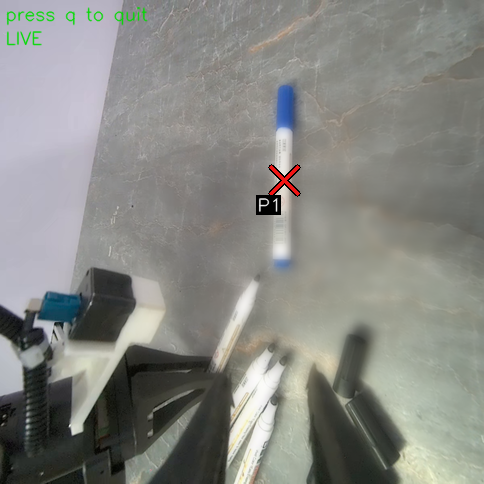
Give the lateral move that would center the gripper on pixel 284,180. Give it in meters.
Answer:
Roughly 0.014 m to the right for pixel 284,180.
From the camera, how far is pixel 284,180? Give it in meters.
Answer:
Maybe 0.213 m.
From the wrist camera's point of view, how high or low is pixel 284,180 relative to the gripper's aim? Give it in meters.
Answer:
You need 0.026 m up.
